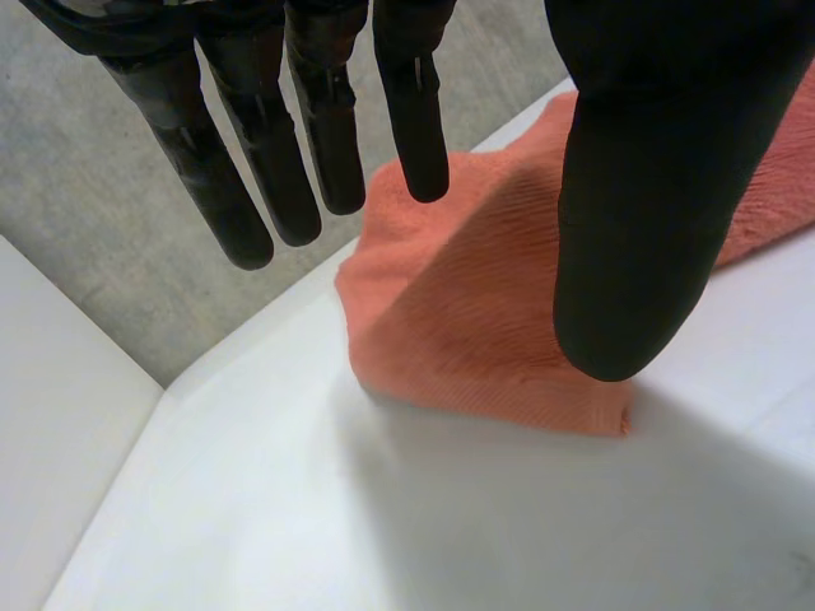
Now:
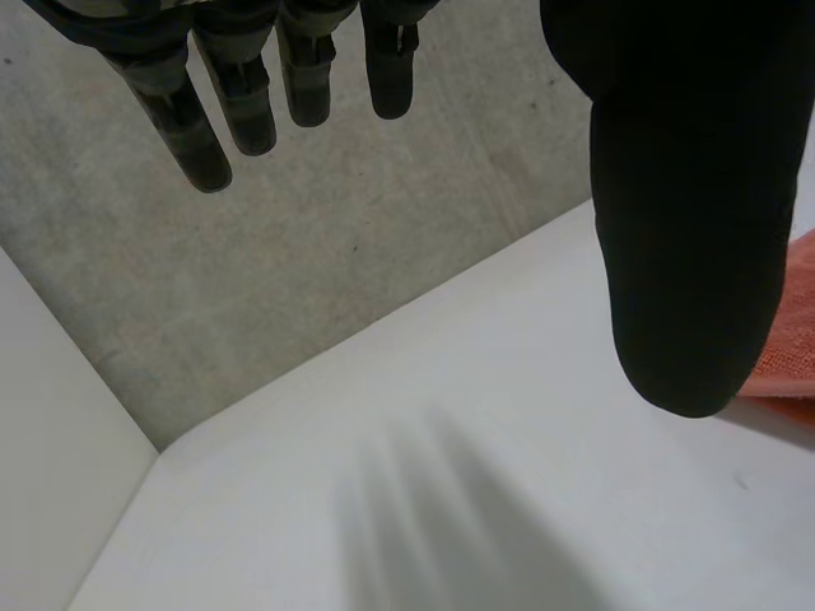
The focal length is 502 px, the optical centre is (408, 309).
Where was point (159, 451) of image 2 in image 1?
[164, 387]
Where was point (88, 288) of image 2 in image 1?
[54, 220]
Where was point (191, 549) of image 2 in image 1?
[202, 462]
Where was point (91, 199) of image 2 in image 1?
[35, 116]
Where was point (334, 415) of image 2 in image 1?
[341, 311]
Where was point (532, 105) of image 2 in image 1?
out of view
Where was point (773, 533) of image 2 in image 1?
out of view
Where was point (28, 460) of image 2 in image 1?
[13, 396]
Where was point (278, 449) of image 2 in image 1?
[284, 355]
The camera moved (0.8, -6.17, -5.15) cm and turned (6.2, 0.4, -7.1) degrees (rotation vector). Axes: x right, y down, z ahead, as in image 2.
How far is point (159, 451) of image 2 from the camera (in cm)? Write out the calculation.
Match in image 1: (164, 387)
Lens distortion: small
Without the rotation = (164, 387) rotated by (-6.2, -0.4, 7.1) degrees = (143, 412)
Disparity in y = 412 − 451 = -39 px
Pixels from centre = 412 − 309 = 103 px
Depth = (focal length × move down − pixels from centre × move ahead) / disparity = (502 × (-6.17) − 103 × (-5.15)) / (-39) = (-3097.34 − (-530.45)) / (-39) = -2566.89 / (-39) = 65.8 cm
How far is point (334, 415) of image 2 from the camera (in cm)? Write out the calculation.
Match in image 1: (341, 311)
Lens distortion: small
Without the rotation = (341, 311) rotated by (-6.2, -0.4, 7.1) degrees = (334, 357)
Disparity in y = 357 − 415 = -58 px
Pixels from centre = 357 − 309 = 48 px
Depth = (focal length × move down − pixels from centre × move ahead) / disparity = (502 × (-6.17) − 48 × (-5.15)) / (-58) = (-3097.34 − (-247.2)) / (-58) = -2850.14 / (-58) = 49.1 cm
